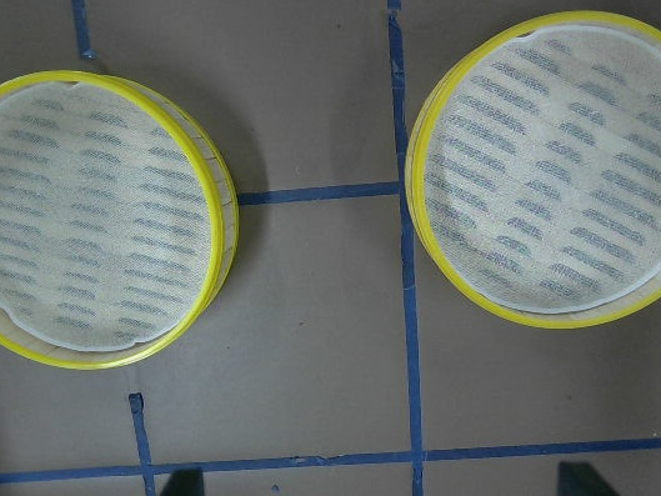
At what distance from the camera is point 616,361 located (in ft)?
1.60

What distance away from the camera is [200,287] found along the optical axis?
45.7cm

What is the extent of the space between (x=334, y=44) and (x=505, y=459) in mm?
379

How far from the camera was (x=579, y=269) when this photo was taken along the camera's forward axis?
0.45 meters

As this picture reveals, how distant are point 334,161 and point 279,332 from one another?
0.15 metres

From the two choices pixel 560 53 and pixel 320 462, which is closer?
pixel 560 53

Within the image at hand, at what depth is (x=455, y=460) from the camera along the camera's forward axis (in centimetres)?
50.8

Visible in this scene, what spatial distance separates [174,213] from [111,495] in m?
0.28

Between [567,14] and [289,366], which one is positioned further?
[289,366]

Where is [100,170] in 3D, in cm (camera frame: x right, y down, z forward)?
(-17.6, -5.9, 44.9)

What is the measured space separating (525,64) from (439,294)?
0.19m

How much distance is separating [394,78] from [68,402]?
1.297ft

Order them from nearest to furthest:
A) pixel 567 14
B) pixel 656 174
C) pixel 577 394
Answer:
pixel 567 14 → pixel 656 174 → pixel 577 394

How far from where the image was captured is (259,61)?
45.7 centimetres

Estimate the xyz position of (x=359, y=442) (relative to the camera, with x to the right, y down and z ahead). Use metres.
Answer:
(0.025, 0.173, 0.509)

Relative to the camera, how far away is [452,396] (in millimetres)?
499

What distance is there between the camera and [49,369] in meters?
0.51

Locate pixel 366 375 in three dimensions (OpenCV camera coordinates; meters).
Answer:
(0.031, 0.110, 0.498)

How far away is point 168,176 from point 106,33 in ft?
0.40

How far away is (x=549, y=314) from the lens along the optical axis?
0.45 meters

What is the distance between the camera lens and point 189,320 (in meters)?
0.43

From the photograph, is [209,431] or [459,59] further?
[209,431]

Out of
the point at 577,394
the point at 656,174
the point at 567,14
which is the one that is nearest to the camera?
the point at 567,14
